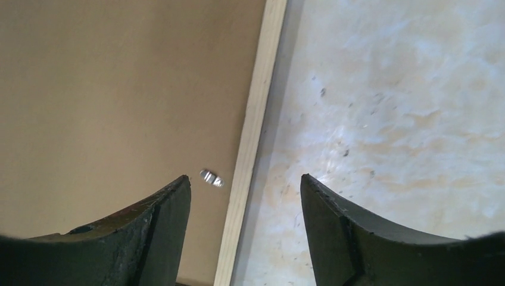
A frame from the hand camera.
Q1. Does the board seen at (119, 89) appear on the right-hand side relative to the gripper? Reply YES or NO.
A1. NO

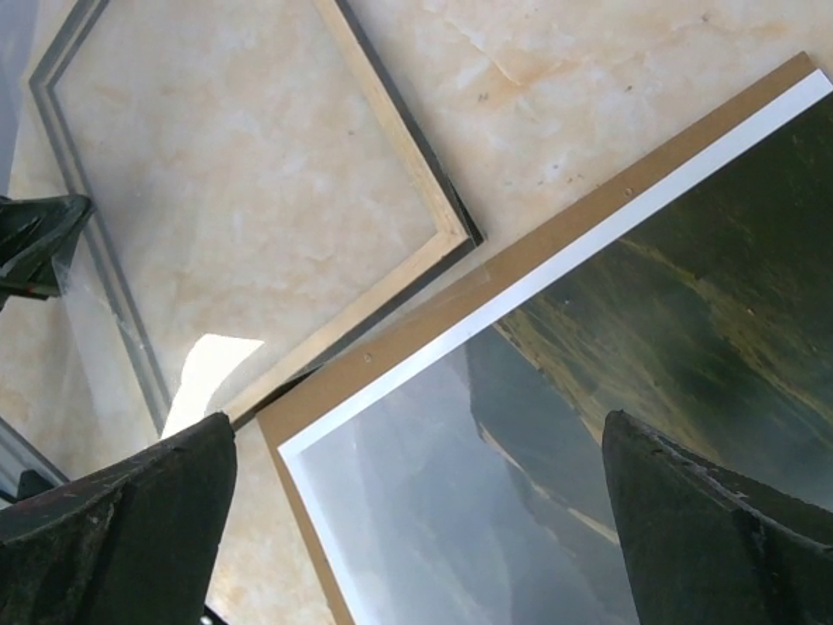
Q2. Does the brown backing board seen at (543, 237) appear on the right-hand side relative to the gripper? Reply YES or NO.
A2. YES

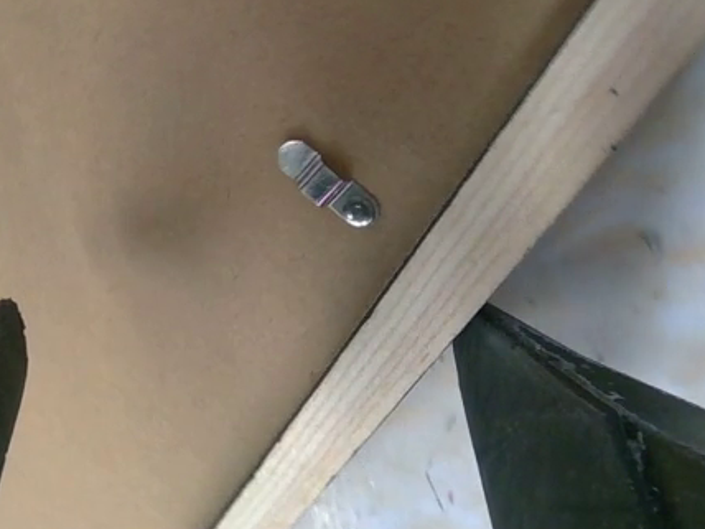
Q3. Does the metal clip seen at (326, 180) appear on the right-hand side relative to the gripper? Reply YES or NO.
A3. YES

